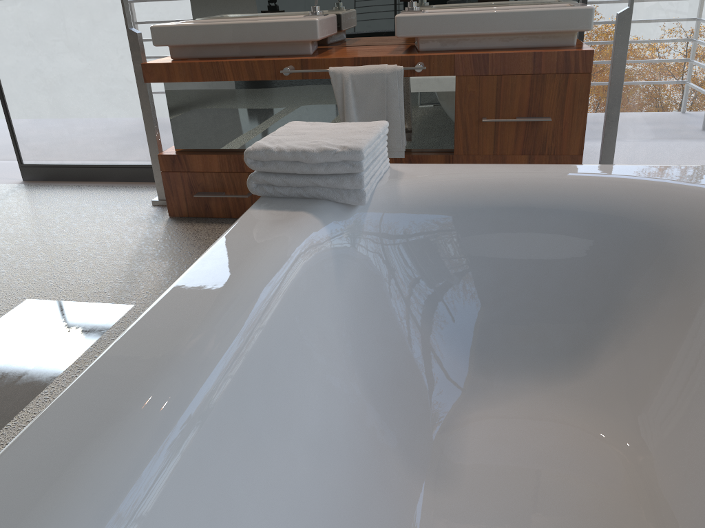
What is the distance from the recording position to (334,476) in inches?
42.0

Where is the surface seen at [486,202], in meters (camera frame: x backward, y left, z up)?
(-1.54, -0.34, 0.14)

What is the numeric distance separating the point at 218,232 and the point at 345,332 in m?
1.52

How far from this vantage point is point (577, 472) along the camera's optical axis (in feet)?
4.15

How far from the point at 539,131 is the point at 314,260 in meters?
1.49

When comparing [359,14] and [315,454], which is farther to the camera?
[359,14]

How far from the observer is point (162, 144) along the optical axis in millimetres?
8089

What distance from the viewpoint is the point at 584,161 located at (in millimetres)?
7111

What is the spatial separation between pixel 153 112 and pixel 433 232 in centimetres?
192

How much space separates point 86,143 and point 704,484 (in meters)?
9.03

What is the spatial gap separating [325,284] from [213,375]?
0.48m

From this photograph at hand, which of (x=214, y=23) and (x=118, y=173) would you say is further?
(x=118, y=173)

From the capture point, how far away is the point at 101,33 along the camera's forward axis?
5.51 metres

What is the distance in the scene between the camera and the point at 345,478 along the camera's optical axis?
109 cm

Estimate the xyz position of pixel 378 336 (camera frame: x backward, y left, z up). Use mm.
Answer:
(-1424, -60, -184)

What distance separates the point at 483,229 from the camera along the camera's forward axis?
1.55 meters

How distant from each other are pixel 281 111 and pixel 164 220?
78 cm

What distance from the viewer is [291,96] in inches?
103

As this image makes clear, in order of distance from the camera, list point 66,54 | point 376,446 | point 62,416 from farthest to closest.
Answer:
point 66,54, point 376,446, point 62,416

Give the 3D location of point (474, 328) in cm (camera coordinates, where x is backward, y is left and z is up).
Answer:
(-155, -31, -18)

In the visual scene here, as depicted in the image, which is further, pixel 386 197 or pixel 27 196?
pixel 27 196

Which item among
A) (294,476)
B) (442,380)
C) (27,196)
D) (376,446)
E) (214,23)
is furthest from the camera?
(27,196)

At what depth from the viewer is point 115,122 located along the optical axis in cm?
904
